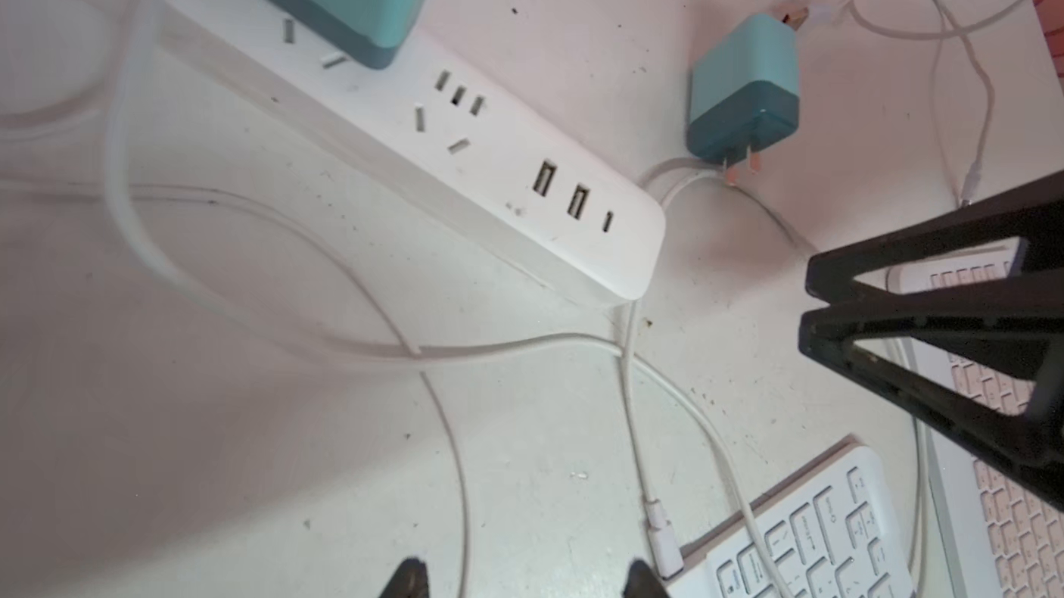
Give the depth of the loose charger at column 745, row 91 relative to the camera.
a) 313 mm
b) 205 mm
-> b
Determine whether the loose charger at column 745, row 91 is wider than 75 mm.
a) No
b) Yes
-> a
